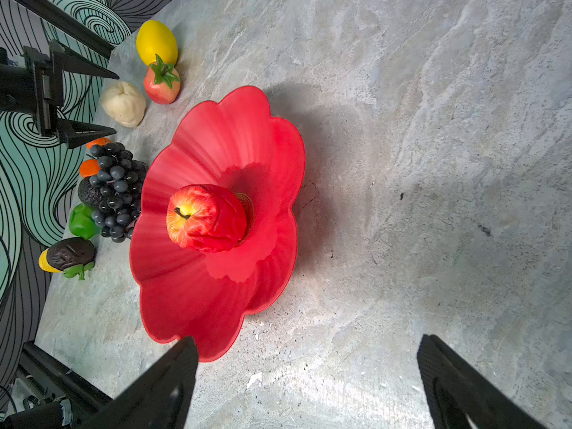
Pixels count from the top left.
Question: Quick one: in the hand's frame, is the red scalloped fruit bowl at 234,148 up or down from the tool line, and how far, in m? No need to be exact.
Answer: up 0.02 meters

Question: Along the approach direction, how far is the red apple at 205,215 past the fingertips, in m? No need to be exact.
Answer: 0.13 meters

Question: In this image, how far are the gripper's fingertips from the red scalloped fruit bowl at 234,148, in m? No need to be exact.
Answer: 0.25 meters

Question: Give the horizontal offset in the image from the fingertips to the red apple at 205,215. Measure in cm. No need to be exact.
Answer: left 9 centimeters

